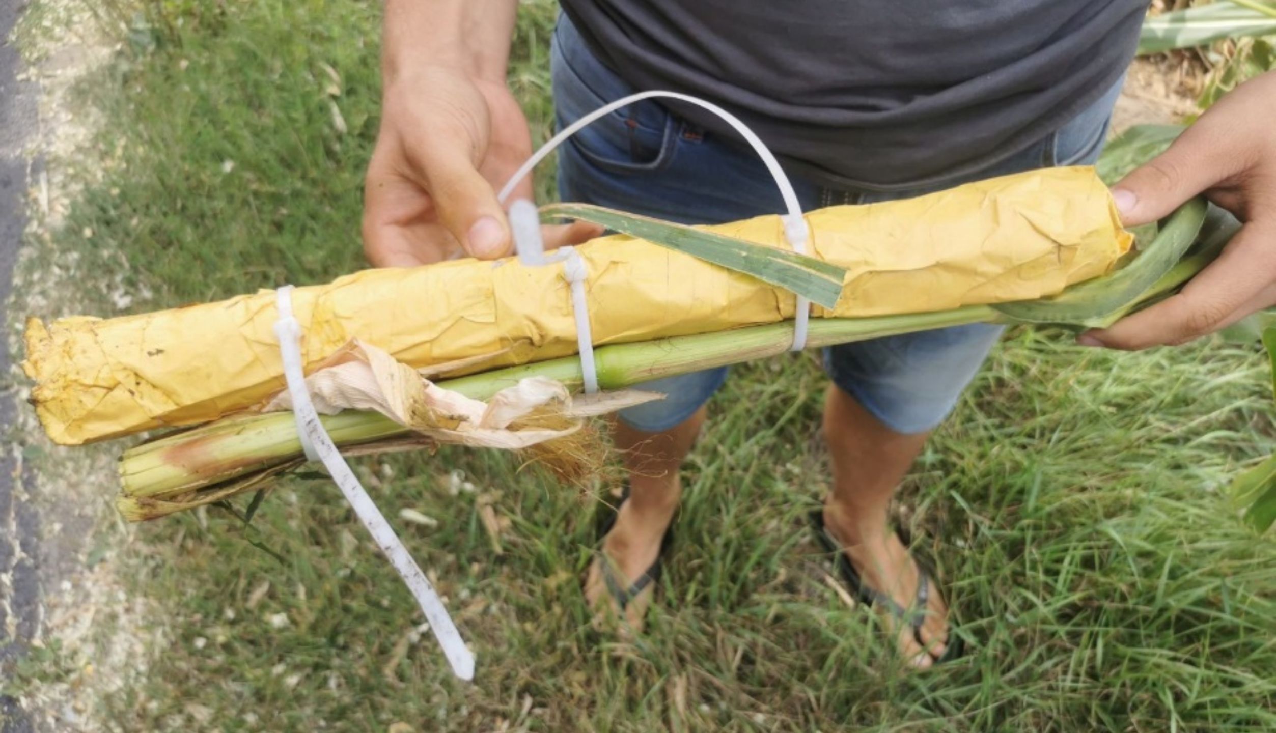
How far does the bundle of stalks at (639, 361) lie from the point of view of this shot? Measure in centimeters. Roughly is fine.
67 centimeters
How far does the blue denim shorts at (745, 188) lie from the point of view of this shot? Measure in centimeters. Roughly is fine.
78 centimeters
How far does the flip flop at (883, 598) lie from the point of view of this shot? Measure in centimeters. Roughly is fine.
115 centimeters
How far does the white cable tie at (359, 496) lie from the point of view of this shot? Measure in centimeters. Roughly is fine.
61 centimeters
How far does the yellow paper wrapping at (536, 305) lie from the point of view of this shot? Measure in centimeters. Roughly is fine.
64 centimeters
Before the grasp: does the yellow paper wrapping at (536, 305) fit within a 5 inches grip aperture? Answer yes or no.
yes
